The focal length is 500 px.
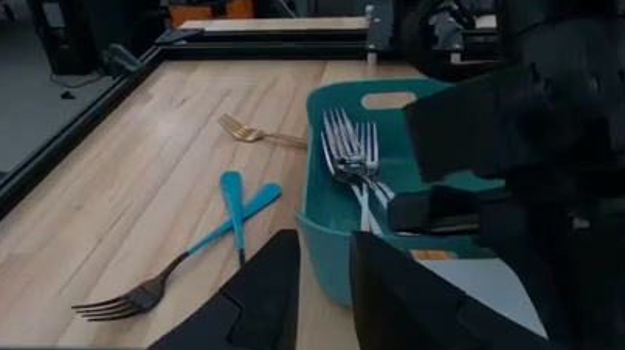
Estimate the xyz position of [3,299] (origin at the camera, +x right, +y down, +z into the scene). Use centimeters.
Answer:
(-23.1, 9.3, 36.1)

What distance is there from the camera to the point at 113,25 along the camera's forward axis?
2843 millimetres

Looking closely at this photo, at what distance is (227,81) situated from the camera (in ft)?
2.194

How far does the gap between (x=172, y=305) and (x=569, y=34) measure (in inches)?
11.46

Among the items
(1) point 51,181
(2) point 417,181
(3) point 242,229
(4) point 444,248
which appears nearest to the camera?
(4) point 444,248

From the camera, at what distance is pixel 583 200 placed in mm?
200

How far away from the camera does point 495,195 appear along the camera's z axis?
0.229 m

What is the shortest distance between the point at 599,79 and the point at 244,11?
2.713 m

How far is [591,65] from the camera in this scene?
18.3 cm

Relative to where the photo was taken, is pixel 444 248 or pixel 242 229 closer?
pixel 444 248

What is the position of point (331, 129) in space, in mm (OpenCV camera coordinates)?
(16, -41, 455)

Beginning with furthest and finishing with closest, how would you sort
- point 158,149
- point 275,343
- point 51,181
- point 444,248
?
point 158,149 → point 51,181 → point 444,248 → point 275,343

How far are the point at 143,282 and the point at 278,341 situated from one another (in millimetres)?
332

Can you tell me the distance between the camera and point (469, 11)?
2.356 ft

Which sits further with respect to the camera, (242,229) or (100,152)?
(100,152)

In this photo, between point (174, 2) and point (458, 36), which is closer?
point (458, 36)

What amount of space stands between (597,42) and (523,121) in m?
0.049

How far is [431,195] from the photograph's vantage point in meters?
0.260

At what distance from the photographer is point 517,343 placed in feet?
0.205

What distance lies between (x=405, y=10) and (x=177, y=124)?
12.85 inches

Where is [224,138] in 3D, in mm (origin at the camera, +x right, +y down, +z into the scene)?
(-97, -40, 543)

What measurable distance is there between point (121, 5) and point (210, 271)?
2.785 meters

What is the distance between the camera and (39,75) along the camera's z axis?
9.986 feet
